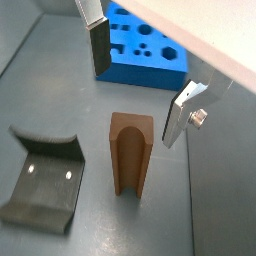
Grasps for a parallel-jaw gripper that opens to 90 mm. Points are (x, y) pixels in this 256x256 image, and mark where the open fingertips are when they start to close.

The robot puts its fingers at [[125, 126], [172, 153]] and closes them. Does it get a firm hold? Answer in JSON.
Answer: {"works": false, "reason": "finger_hits_object"}

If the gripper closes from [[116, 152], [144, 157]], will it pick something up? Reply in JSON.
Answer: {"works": false, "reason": "too_narrow"}

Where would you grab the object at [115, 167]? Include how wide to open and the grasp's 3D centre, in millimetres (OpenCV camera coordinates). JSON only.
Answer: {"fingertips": [[107, 134], [156, 156]], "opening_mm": 66, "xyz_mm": [8, 16, 196]}

